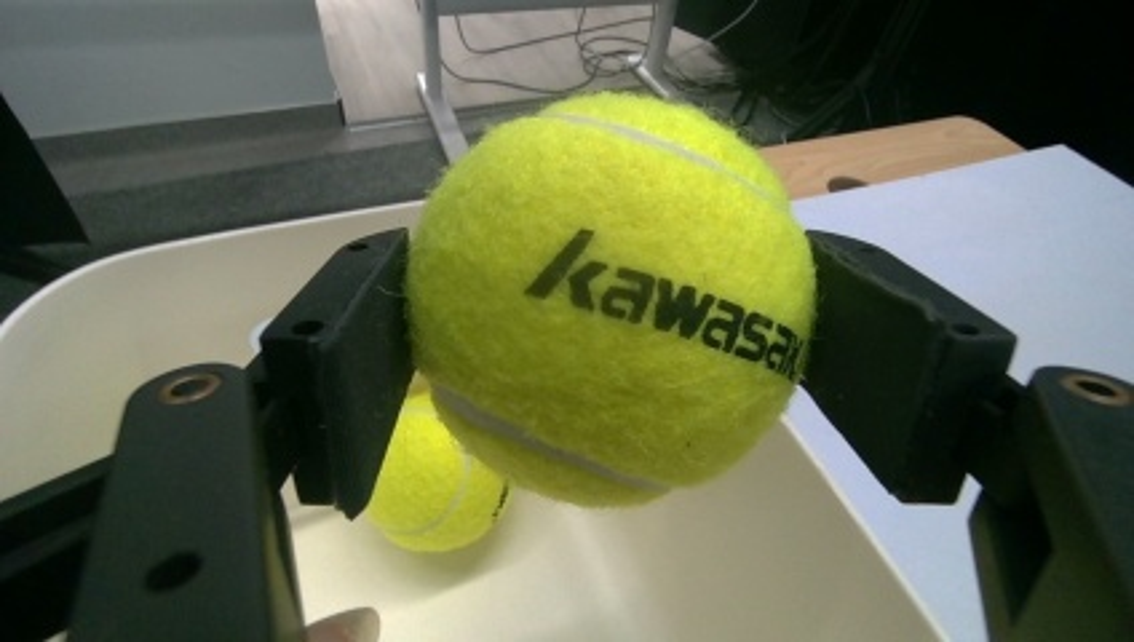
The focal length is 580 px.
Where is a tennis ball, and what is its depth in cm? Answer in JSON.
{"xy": [611, 274], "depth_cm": 6.4}
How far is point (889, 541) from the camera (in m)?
0.28
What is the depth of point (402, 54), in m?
2.02
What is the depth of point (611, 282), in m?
0.06
